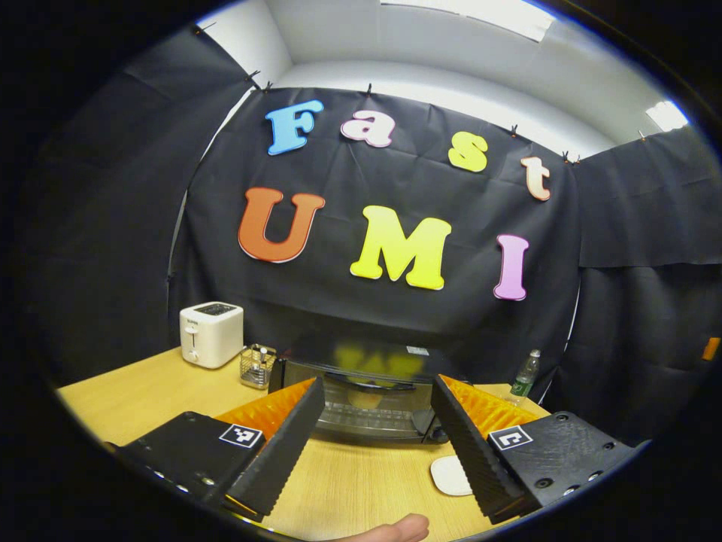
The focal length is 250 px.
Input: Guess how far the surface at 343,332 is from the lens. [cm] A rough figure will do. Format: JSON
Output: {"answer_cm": 74}
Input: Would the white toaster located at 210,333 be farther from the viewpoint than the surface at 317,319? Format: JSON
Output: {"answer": false}
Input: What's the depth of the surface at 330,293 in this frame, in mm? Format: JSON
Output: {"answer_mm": 749}
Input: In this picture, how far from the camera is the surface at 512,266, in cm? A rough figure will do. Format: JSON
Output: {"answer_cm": 75}
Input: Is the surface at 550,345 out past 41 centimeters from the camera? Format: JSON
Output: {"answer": true}
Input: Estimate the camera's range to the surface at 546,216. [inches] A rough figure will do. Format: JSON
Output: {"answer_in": 30}
